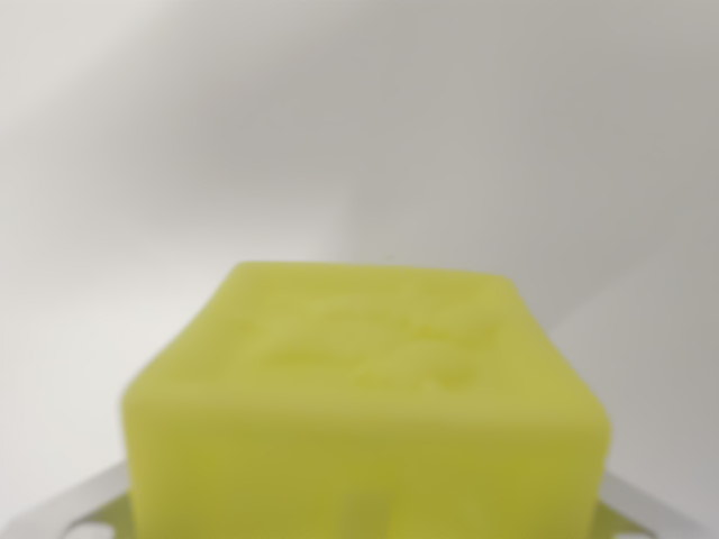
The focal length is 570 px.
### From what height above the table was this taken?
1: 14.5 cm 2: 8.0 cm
1

